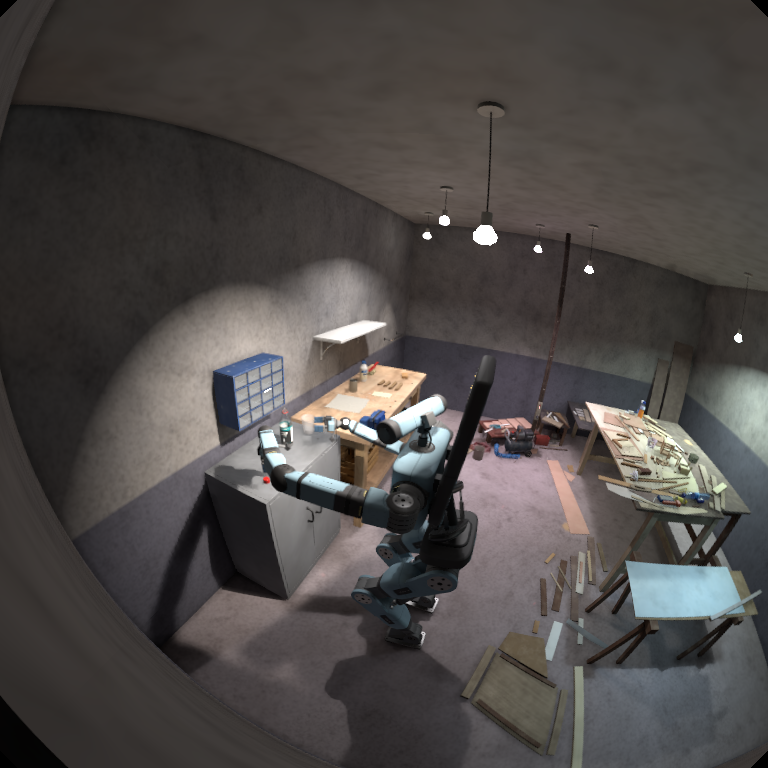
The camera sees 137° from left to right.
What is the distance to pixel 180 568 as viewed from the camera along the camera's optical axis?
132.8 centimetres

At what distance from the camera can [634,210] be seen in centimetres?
140.8

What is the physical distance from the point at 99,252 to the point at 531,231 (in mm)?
3932

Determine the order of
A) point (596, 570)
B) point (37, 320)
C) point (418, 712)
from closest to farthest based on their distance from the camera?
point (37, 320), point (418, 712), point (596, 570)

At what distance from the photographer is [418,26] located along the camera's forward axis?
418 millimetres

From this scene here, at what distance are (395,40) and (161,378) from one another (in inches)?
58.93

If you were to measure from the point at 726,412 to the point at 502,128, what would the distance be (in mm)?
3937

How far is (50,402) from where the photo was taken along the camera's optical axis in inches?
26.69

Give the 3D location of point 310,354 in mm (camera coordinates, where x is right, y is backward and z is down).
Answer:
(-545, -2324, -219)

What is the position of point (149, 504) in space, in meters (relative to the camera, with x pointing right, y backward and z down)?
(-1.104, -1.150, 0.568)

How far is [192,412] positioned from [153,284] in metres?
0.647

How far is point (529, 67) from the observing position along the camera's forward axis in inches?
19.82

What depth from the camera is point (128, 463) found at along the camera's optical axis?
1.038 m

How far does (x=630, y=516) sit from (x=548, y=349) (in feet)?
7.750

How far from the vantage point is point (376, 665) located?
4.281ft

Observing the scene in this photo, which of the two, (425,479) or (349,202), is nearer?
(425,479)

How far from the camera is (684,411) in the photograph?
3.122 metres

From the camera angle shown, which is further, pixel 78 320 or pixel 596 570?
pixel 596 570

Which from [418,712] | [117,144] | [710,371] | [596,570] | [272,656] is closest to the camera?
[117,144]

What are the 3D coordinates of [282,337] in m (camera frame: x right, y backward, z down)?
(-0.650, -1.967, -0.298)

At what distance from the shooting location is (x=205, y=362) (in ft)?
4.619

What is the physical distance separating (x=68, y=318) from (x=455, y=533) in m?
1.706

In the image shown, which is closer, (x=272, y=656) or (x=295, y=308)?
(x=272, y=656)
